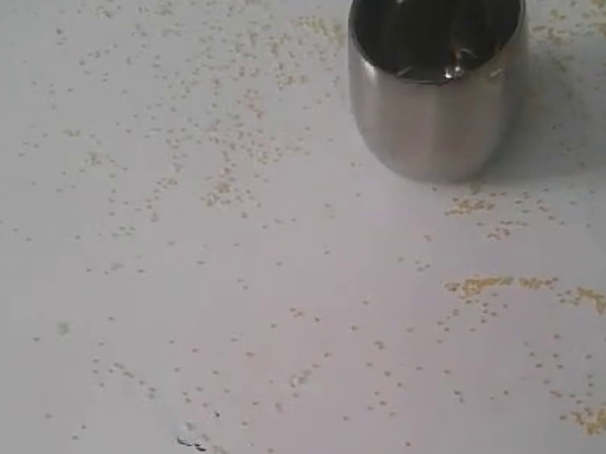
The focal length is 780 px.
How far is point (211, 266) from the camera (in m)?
0.362
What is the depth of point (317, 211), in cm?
36.4
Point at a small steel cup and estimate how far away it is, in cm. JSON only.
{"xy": [439, 57], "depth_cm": 35.1}
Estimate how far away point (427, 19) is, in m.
0.335
